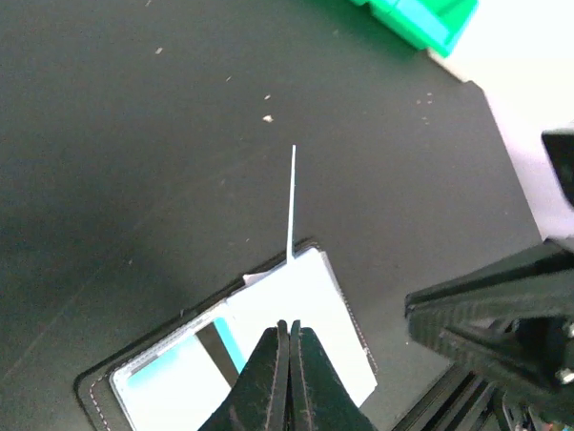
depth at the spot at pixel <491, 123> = 23 inches
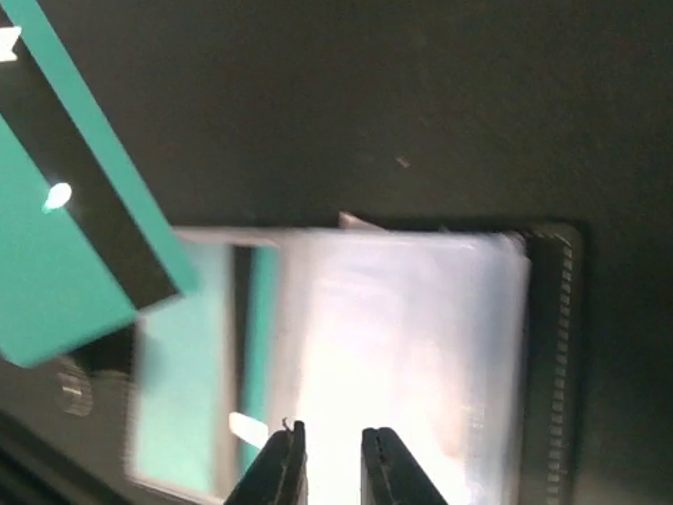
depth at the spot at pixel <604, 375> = 5 inches
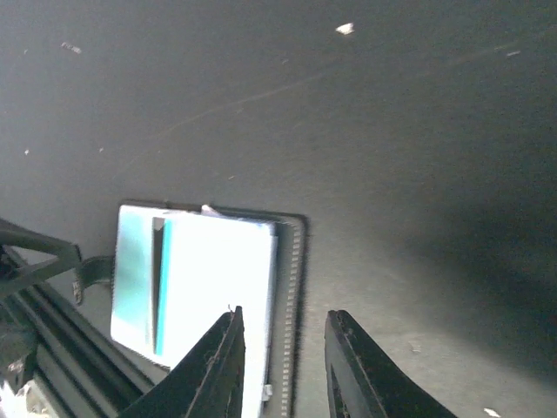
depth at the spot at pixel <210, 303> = 7 inches
